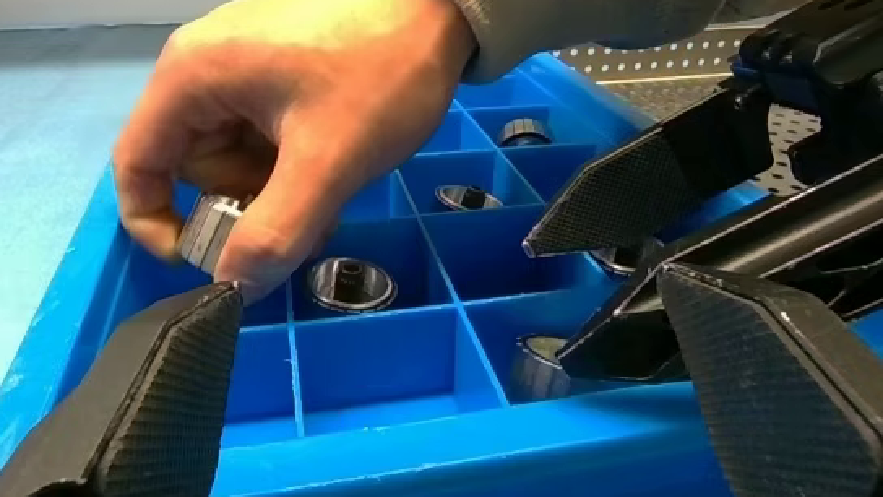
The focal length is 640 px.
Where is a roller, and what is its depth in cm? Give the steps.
Position in the image: (211, 229)
Edges: (191, 264), (224, 197)
Span in pixels = √((224 - 191)² + (264 - 197)²) = 75 px
Actual span ≈ 2.4 cm
Distance = focal length · actual span / span in pixels = 640 · 2.4 / 75 = 20.5 cm
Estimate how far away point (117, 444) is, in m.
0.063
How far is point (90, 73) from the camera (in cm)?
56.5
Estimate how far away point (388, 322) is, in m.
0.198
